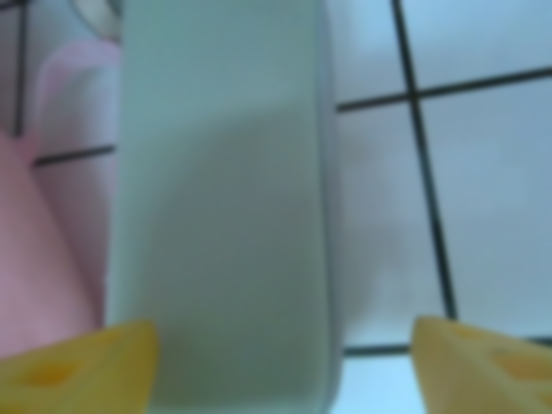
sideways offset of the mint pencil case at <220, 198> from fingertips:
left: 1.9 centimetres
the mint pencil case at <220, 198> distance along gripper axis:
2.7 centimetres
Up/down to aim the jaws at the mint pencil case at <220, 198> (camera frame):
up
